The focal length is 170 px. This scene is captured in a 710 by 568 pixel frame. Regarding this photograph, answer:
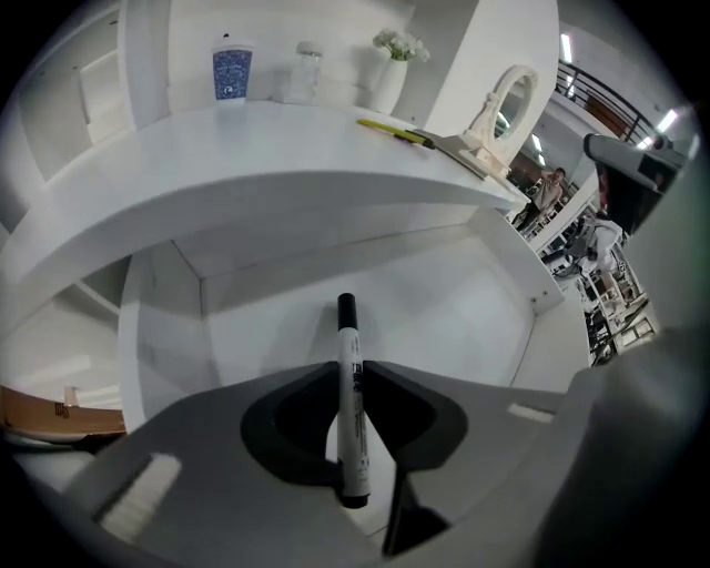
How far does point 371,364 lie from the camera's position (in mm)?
96

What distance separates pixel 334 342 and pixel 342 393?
0.053 meters

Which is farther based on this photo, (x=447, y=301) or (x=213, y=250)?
(x=447, y=301)

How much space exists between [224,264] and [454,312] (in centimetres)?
27.8

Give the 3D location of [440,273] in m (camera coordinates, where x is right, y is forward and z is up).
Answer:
(0.138, 0.232, 0.010)

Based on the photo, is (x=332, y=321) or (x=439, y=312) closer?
(x=332, y=321)

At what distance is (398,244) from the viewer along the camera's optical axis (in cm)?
24.4

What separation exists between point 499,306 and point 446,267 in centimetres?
12.5

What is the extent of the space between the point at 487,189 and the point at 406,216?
122mm

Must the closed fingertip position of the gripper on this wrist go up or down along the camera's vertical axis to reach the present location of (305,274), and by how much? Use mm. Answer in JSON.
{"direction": "up", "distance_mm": 59}

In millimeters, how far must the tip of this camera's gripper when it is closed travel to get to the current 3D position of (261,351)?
84

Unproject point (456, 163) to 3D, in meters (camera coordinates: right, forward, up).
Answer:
(0.134, 0.162, 0.145)

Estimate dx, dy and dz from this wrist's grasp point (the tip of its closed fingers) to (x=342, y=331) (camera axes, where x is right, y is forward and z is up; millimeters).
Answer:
(-13, 10, 16)

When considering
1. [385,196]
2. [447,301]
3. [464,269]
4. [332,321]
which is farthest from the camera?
[464,269]

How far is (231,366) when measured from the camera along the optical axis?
11.2 centimetres

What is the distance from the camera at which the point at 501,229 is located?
0.293 meters

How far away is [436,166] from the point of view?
0.098m

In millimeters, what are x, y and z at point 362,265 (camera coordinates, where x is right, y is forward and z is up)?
(16, 204, 18)

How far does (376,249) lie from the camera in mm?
227

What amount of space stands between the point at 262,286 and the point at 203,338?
7.3cm

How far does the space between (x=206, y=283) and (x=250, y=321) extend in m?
0.068

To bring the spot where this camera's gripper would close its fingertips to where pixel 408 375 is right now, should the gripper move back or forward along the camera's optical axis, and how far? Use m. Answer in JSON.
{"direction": "back", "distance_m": 0.033}

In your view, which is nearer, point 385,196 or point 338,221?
point 385,196

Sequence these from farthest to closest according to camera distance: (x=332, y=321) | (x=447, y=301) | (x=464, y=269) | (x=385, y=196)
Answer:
(x=464, y=269), (x=447, y=301), (x=332, y=321), (x=385, y=196)

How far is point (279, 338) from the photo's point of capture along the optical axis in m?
0.135

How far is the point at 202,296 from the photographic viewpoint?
0.442 ft

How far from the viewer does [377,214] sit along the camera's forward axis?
0.667ft
